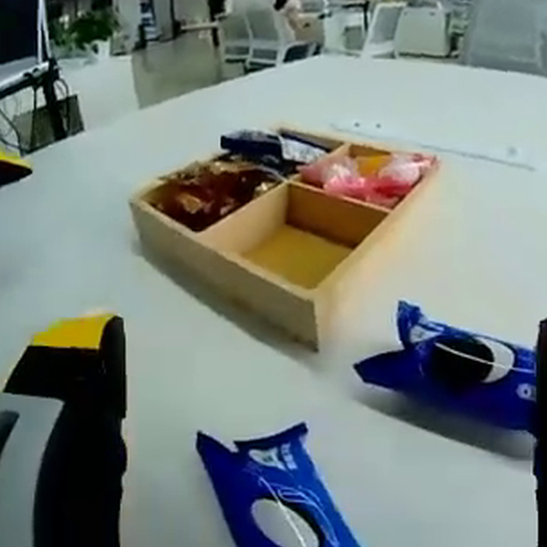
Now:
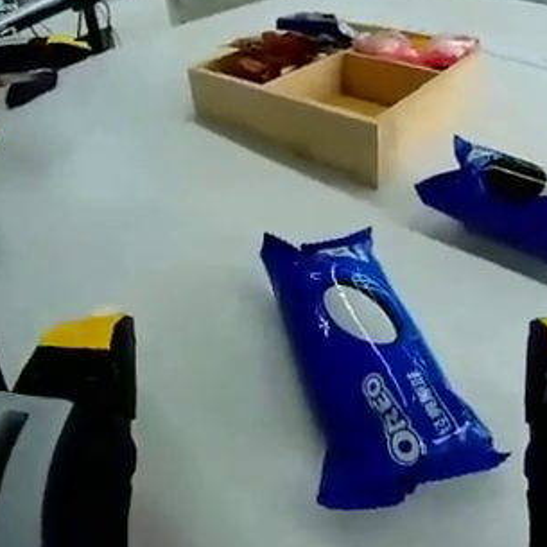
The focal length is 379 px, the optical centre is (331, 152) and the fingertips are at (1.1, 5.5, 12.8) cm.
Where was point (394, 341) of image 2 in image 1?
out of view
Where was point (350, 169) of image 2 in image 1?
[291, 330]
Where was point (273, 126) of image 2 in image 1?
[212, 275]
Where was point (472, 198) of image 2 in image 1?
[415, 378]
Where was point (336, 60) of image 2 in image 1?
[279, 192]
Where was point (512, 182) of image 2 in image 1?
[456, 362]
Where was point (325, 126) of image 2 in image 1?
[262, 289]
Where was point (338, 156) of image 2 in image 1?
[277, 316]
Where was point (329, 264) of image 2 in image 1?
[256, 475]
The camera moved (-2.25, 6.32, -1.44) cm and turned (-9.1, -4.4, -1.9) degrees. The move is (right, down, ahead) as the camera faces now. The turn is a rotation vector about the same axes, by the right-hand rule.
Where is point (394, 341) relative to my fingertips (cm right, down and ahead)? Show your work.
Same point in image 1: out of view, so can't triangulate
Depth by eye: about 10.9 cm
Right of the camera: about 2.0 cm
Down from the camera: about 6.0 cm
From the fingertips = (right, down, depth) - fingertips = (2.0, 6.0, 10.9) - (1.1, 5.5, 12.8) = (0.9, 0.5, -1.9) cm
Between the fingers? yes
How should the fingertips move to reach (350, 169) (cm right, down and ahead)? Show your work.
Same point in image 1: (291, 330)
Lens distortion: too large to triangulate
Depth by eye: about 24.3 cm
Right of the camera = (x - centre x) * depth / focal length = (350 - 331) * 24.3 / 379 = 1.2 cm
Down from the camera = (y - centre y) * depth / focal length = (169 - 152) * 24.3 / 379 = 1.1 cm
From the fingertips = (right, down, depth) - fingertips = (1.2, 1.1, 24.3) - (1.1, 5.5, 12.8) = (0.1, -4.4, 11.5) cm
Between the fingers? no
